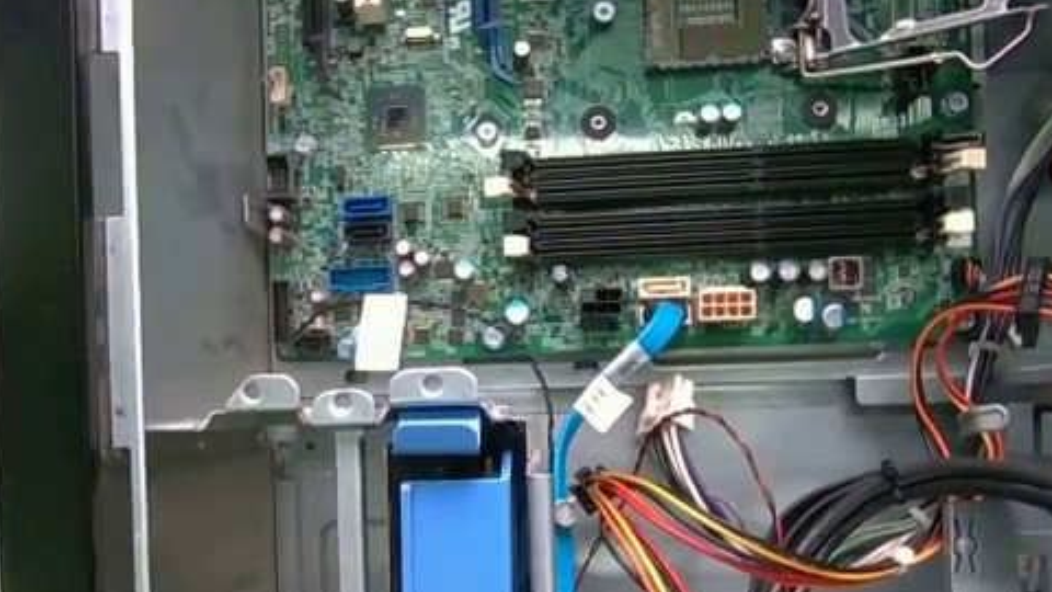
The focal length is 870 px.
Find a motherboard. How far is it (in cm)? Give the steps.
Position in the image: (557, 121)
Endpoints: (268, 115), (974, 115)
Size in the image = 974 - 268 = 706 px
Actual size ~ 24.4 cm
Distance from the camera = focal length * actual size / size in the image = 870 * 24.4 / 706 = 30.1 cm
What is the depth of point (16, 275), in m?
0.162
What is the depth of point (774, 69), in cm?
29.6
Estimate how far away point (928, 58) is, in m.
0.278
